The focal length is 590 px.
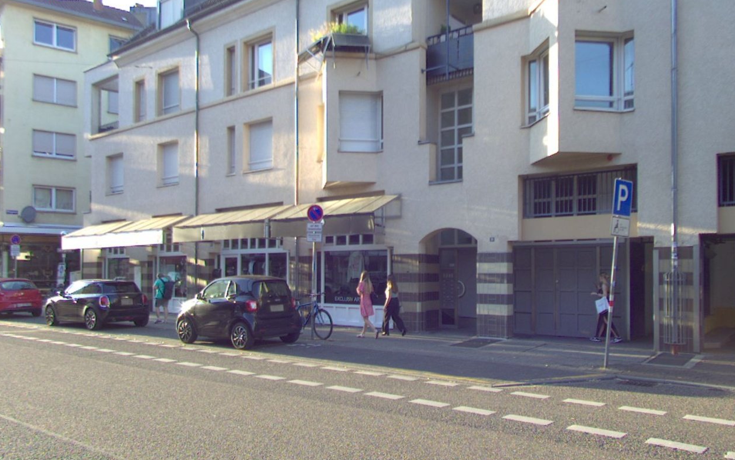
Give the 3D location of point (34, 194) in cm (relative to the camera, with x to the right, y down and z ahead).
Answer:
(-1899, -197, 3352)

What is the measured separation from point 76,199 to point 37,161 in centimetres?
280

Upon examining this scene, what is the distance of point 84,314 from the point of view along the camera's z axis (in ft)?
54.3

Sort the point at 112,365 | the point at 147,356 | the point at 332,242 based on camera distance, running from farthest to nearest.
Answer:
the point at 332,242
the point at 147,356
the point at 112,365

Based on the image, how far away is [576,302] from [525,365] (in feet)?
14.2

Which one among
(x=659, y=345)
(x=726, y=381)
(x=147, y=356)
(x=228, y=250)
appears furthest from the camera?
(x=228, y=250)

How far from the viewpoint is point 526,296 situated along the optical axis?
15.0 meters

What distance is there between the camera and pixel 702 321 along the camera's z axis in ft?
37.0

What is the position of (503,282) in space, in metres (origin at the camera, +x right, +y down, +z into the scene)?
(3.23, 1.20, 13.86)

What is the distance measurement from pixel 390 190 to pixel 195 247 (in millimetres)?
8668

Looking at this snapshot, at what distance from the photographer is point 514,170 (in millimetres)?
13877

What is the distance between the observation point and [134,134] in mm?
24184

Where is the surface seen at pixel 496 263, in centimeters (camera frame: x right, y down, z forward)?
(308, 78, 1398)

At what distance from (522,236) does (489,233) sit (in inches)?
31.1

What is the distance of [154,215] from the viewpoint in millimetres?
23068

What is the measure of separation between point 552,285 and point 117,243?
52.5ft

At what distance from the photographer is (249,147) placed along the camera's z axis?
20133 mm

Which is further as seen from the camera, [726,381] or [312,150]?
[312,150]

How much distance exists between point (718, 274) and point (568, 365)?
292 inches

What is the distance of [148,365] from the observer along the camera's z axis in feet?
32.8

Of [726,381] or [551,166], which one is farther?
[551,166]

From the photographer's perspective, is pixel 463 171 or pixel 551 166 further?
pixel 463 171

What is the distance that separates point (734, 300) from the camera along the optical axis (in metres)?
15.0
